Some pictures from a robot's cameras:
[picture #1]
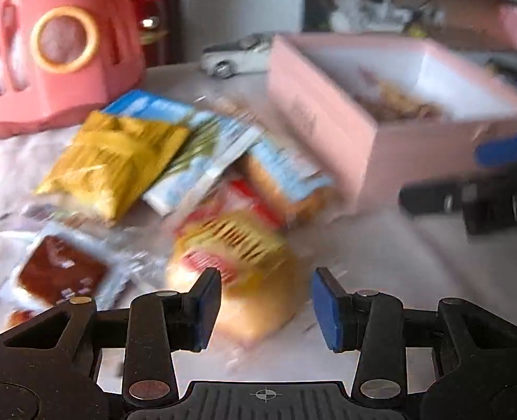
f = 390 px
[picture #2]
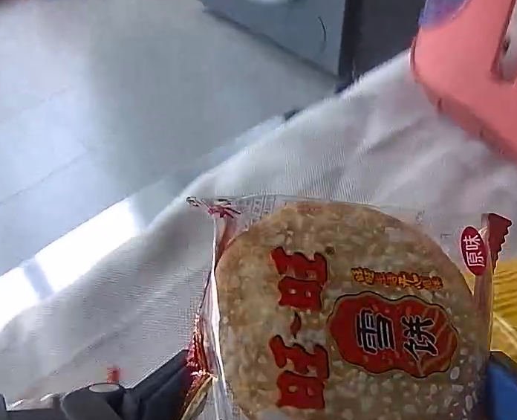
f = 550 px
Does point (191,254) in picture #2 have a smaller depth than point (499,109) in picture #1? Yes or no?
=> yes
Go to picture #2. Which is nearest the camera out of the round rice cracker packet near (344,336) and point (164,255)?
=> the round rice cracker packet near (344,336)
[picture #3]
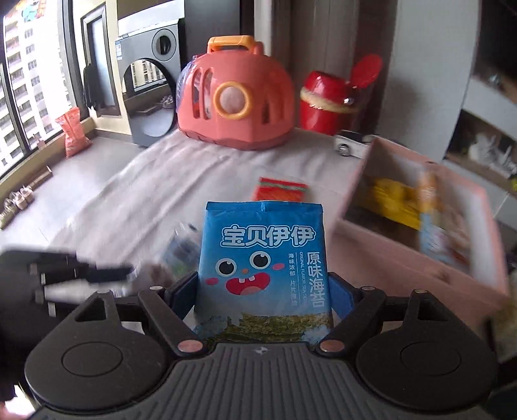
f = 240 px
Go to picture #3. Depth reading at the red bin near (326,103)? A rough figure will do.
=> 83 centimeters
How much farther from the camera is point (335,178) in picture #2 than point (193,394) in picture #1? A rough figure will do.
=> 22 centimeters
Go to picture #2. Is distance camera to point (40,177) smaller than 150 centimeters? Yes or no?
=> yes
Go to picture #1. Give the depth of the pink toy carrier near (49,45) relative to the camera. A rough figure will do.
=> 27 centimeters
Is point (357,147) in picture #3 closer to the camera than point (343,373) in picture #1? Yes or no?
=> no
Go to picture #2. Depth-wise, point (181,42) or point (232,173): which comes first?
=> point (232,173)
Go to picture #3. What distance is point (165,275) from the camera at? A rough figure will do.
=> 21 centimeters
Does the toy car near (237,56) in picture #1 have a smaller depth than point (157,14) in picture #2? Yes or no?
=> yes
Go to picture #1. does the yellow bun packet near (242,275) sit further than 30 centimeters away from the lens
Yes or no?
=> no
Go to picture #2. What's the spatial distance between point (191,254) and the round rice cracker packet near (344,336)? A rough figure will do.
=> 16 centimeters
